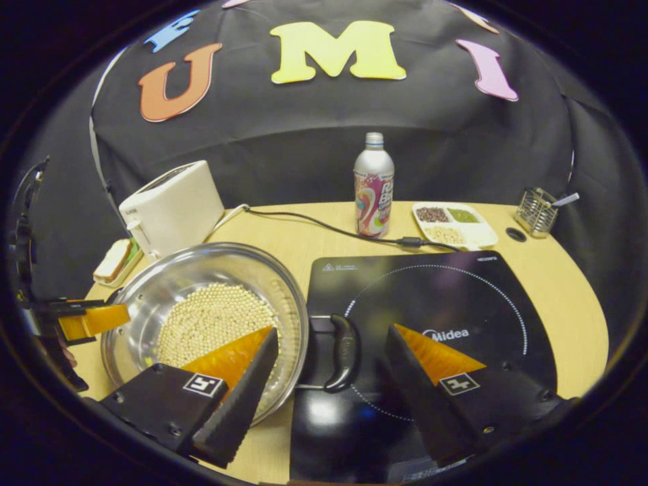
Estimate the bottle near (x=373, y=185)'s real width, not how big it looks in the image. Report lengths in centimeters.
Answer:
6.2 centimeters
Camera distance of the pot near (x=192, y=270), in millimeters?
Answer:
260 millimeters
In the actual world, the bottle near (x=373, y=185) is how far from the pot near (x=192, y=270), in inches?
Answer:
11.9 inches
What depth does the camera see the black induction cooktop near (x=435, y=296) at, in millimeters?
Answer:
215 millimeters
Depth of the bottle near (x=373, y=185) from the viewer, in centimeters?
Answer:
31.7 centimeters
